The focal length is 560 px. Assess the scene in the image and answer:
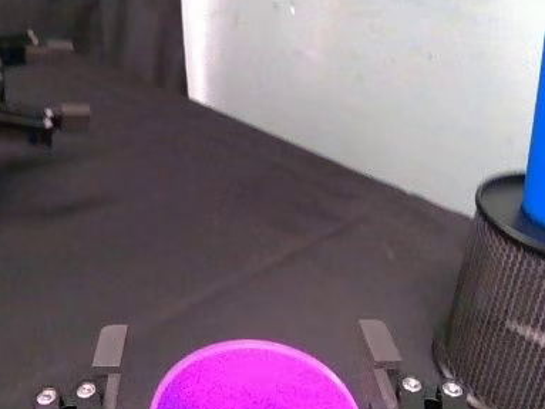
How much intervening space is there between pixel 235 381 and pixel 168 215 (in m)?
0.24

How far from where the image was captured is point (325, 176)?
1.681 ft

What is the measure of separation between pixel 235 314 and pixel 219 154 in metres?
0.23

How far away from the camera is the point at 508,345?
27.0 cm

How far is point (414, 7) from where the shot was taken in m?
0.75

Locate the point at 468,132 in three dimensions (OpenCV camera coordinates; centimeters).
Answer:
(25.4, -9.6, 76.3)

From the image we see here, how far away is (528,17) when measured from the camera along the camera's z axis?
2.185ft

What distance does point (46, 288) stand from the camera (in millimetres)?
337

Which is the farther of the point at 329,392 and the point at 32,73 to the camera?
the point at 32,73

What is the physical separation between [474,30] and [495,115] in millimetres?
110

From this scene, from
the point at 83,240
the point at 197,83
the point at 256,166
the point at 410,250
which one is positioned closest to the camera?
the point at 83,240

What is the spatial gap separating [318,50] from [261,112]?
0.18 meters

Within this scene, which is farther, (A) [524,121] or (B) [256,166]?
(A) [524,121]

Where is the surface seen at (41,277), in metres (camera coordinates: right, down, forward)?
(-0.147, 0.047, 0.346)

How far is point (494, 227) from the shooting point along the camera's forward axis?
26.0cm

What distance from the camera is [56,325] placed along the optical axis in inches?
12.27

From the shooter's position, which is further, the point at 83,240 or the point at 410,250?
the point at 410,250

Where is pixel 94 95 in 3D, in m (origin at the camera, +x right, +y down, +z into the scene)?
(-0.220, -0.135, 0.668)

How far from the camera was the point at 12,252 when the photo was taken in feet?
1.21

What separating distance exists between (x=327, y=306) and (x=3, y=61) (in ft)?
0.91

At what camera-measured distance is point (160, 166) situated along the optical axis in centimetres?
50.5

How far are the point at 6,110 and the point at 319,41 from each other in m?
0.64

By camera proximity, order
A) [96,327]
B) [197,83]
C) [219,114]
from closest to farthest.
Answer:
[96,327], [219,114], [197,83]
